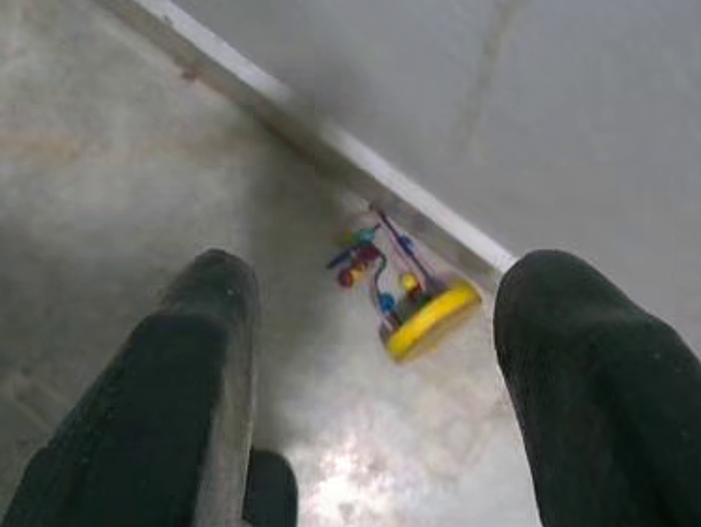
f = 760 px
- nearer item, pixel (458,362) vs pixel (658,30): Pixel (658,30)
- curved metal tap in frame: 0
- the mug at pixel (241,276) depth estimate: Not in view
